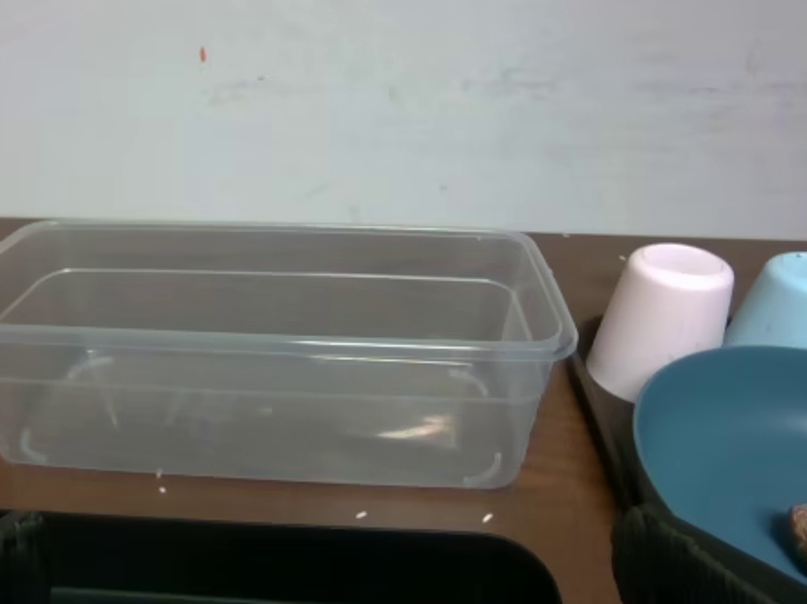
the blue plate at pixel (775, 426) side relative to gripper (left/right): right
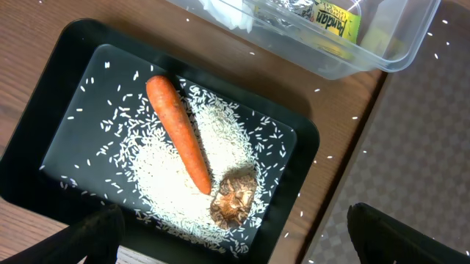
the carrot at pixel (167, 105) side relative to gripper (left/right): left
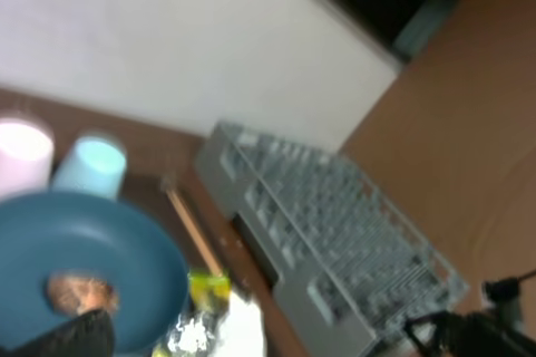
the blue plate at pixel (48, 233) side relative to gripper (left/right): left
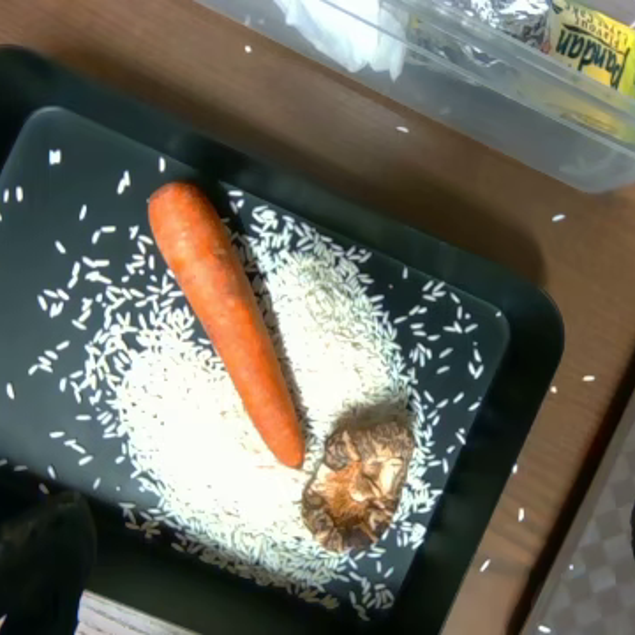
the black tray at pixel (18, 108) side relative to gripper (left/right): left
